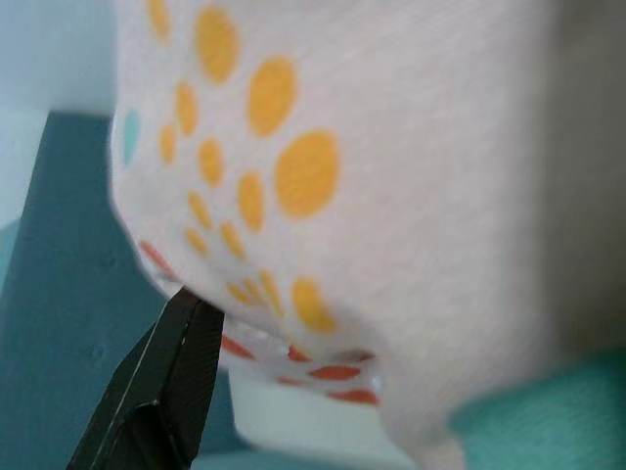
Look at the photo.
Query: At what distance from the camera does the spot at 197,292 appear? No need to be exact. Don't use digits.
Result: ninety-four millimetres
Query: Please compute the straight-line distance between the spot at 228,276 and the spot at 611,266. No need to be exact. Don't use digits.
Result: sixty-six millimetres
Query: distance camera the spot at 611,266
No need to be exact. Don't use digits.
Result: forty-three millimetres
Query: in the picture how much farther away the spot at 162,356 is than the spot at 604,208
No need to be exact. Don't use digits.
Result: thirty-five millimetres
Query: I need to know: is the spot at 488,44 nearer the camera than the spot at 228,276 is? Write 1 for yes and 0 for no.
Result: 1
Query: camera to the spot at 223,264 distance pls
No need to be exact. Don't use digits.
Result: eighty-three millimetres
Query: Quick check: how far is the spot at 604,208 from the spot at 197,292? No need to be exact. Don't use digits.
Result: eighty-one millimetres
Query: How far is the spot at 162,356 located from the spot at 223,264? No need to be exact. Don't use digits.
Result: twenty-two millimetres
